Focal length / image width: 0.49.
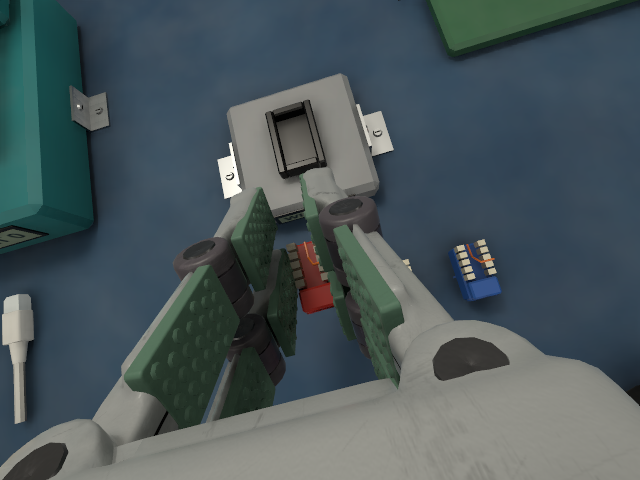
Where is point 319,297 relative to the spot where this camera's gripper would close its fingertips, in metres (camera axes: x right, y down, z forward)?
(0.008, 0.021, 0.015)

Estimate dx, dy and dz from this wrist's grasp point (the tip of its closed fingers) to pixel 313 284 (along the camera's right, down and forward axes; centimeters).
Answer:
(0.5, 1.6, 2.3)

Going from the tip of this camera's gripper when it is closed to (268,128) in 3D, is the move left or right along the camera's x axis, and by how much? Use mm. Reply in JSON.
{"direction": "left", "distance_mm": 26}

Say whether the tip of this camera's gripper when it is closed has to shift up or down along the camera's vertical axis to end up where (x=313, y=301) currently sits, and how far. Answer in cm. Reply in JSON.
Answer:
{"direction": "down", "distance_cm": 2.2}

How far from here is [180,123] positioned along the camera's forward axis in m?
0.259

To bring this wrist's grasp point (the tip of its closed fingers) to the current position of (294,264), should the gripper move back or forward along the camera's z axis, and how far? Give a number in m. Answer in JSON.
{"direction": "forward", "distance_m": 0.018}

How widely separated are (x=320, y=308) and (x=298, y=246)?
3.2cm

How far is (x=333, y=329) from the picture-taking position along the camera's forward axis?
0.694 feet

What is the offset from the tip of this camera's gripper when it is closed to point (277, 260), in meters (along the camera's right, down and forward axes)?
(-0.010, 0.004, 0.008)

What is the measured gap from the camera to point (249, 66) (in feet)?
0.856

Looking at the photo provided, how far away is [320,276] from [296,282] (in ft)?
0.041

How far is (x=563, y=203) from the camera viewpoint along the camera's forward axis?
0.682 feet

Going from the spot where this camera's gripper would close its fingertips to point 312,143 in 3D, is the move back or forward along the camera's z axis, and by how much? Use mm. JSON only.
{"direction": "forward", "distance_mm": 87}

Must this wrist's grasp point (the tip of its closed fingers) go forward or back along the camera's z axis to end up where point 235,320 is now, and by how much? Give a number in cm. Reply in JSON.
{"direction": "back", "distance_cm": 4.0}

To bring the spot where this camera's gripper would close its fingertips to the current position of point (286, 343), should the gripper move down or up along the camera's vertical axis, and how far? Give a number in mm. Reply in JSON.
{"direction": "down", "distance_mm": 31}

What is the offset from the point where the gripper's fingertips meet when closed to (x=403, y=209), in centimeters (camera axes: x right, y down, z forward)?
(6.5, -2.5, 9.2)

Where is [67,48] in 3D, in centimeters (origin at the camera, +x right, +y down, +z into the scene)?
(-20.8, -15.7, 26.8)

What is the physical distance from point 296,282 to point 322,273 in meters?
0.012

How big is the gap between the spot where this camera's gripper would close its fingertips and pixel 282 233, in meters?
0.102

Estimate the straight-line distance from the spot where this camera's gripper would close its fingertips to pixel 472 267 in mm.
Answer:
119
